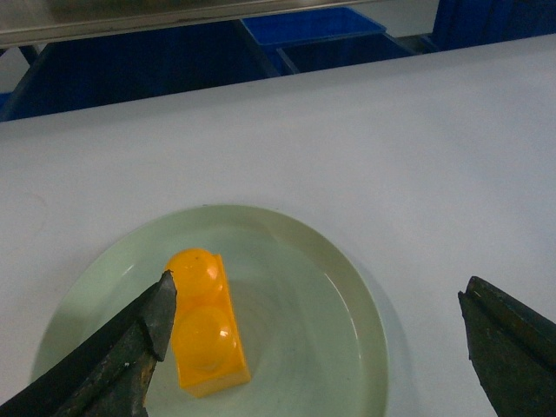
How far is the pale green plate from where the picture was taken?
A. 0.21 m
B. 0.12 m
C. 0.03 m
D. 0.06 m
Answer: A
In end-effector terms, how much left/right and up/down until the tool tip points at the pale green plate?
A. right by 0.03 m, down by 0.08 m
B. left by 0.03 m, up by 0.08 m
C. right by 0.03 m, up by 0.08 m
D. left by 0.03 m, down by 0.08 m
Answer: A
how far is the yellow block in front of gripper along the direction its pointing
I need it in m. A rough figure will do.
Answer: 0.03 m
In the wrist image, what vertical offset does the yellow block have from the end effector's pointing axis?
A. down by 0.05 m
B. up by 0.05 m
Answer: A
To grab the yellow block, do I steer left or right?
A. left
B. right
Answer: A
